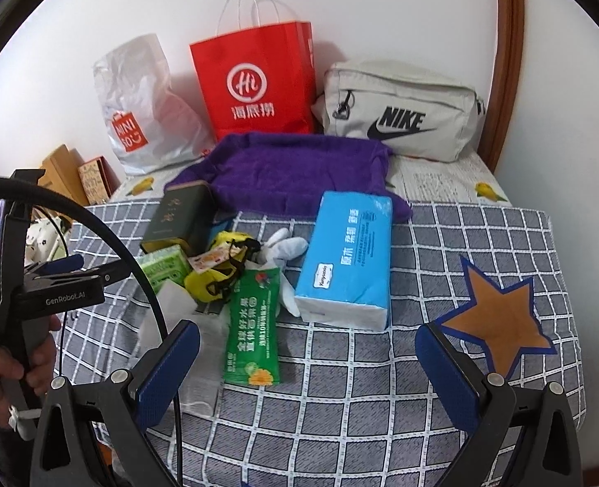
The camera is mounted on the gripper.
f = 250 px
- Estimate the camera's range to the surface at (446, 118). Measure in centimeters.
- about 40.3 centimeters
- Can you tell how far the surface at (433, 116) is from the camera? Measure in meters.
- about 0.406 meters
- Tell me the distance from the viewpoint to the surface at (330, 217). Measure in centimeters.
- about 28.8 centimeters
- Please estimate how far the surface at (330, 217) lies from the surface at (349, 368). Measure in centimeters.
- about 16.6 centimeters
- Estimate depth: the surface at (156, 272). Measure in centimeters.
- about 28.1 centimeters
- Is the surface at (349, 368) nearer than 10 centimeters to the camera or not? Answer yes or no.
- no
